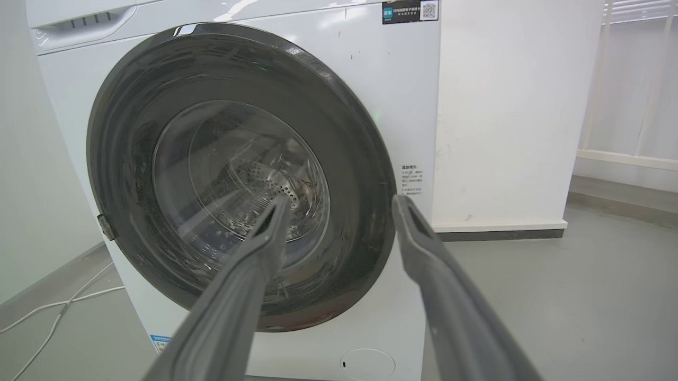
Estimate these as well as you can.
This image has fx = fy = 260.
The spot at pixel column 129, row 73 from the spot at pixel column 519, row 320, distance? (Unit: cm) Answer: 98.7
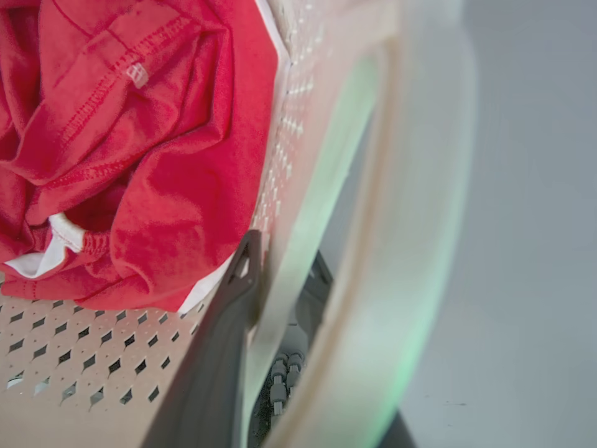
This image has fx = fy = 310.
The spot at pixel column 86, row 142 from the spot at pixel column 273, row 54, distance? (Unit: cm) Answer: 10.5
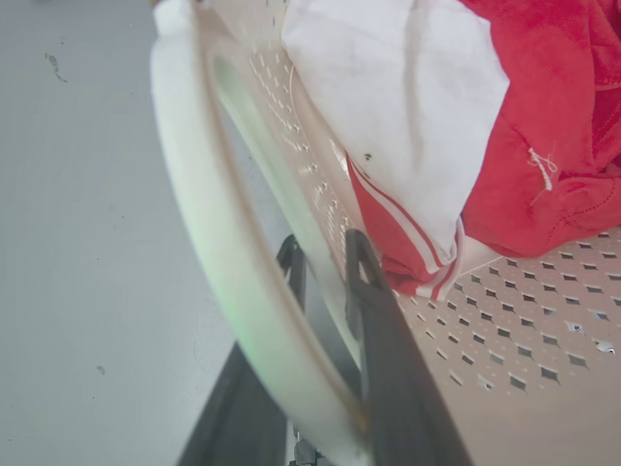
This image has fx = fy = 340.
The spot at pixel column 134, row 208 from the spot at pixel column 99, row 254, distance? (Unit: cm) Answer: 7.6
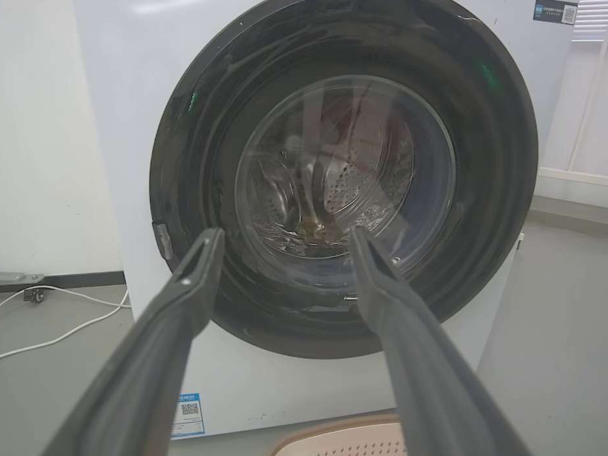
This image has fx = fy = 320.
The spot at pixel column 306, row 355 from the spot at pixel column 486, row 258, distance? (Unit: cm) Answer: 31.1
